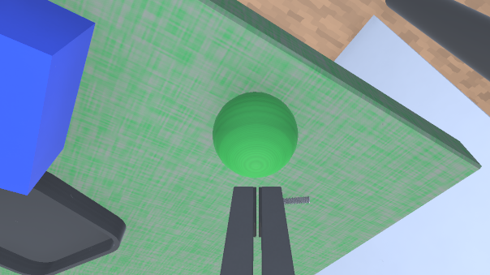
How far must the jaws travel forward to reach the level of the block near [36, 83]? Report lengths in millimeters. 17 mm.
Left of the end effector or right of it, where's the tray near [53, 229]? Left.
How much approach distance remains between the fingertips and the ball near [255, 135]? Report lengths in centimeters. 1.6 cm.
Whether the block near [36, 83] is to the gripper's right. No.
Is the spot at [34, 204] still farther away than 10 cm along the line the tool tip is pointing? No.
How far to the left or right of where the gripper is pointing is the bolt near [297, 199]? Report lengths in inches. 1.1 in right.
